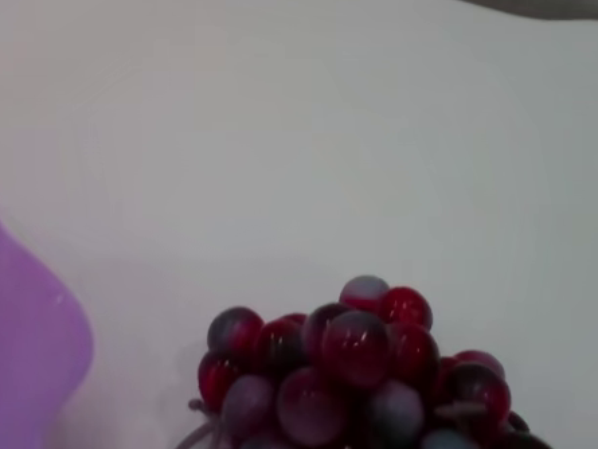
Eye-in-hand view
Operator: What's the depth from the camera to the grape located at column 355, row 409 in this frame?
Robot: 8.2 inches.
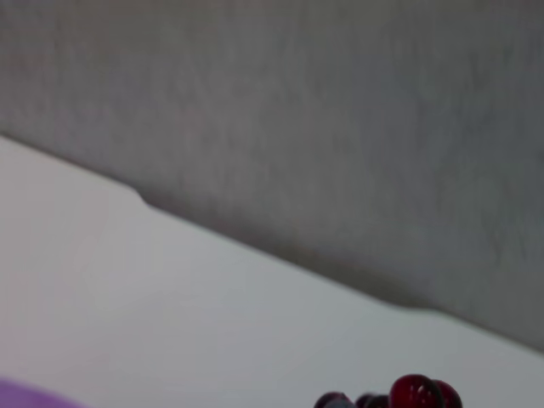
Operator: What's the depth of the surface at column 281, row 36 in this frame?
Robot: 20.5 inches.
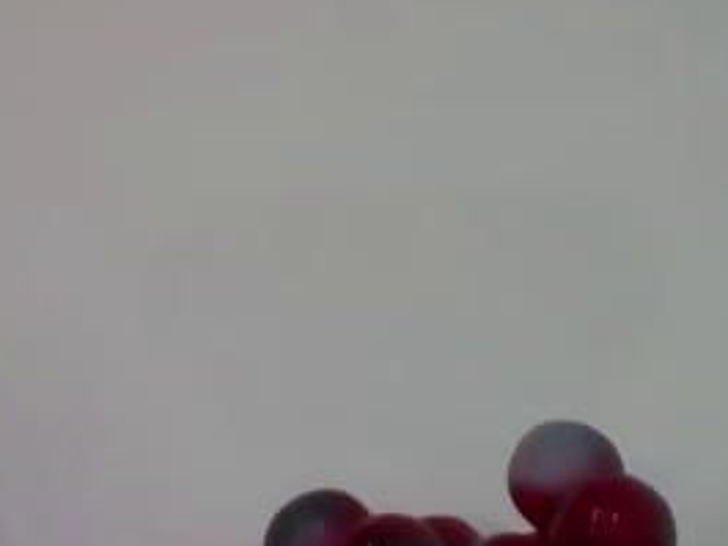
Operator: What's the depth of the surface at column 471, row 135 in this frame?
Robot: 15.2 inches.
